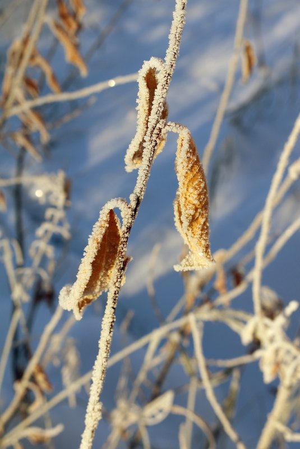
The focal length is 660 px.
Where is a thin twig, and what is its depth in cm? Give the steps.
Pixel: (71, 95)
Endpoints: (6, 112), (136, 77)
Size in pixels = sqrt((136 - 6)^2 + (112 - 77)^2) = 135 px
Physical size: about 5.5 cm
Distance from the camera = focal length * physical size / size in pixels = 660 * 5.5 / 135 = 26.9 cm
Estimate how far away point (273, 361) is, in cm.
27.6
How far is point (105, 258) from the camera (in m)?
0.166
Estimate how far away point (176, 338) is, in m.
0.377
